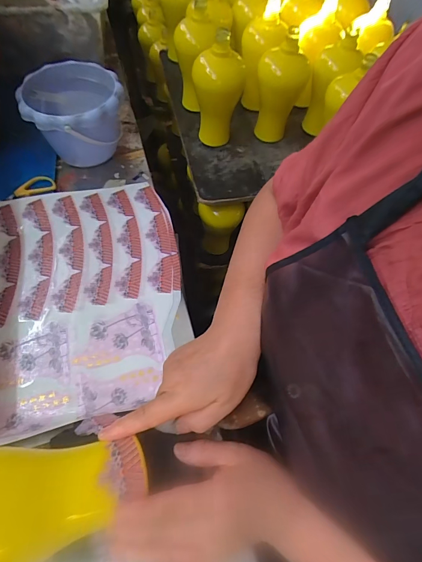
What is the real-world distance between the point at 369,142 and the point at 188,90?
2.246 feet

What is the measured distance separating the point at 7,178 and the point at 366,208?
559mm

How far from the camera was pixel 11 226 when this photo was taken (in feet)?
1.709

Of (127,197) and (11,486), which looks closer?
(11,486)

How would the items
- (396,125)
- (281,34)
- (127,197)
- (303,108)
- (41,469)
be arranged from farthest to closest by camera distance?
(303,108)
(281,34)
(127,197)
(41,469)
(396,125)

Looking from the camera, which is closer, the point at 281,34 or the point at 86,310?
the point at 86,310

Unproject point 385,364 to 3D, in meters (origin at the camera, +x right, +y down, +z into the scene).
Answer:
(0.116, 0.056, 0.224)

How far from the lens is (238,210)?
0.751 m

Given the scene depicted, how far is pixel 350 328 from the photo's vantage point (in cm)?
24.2

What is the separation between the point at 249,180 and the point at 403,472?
1.949 ft

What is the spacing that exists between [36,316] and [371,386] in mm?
407

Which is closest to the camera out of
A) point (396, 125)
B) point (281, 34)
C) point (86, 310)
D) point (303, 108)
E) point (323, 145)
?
point (396, 125)

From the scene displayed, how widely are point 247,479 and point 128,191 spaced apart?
1.515 feet

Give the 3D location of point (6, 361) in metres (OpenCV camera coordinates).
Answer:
(-0.254, 0.100, 0.417)

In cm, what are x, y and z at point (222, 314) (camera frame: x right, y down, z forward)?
(1.2, 3.5, 35.1)

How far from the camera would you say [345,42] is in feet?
2.162

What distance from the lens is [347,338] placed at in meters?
0.245

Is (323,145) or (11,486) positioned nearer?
(11,486)

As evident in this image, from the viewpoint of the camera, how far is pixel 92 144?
0.526m

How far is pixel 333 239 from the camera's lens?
0.861ft

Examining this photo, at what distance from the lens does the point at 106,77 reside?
551 mm

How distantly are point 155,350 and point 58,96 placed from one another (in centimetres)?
47.1

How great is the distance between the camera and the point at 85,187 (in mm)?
563
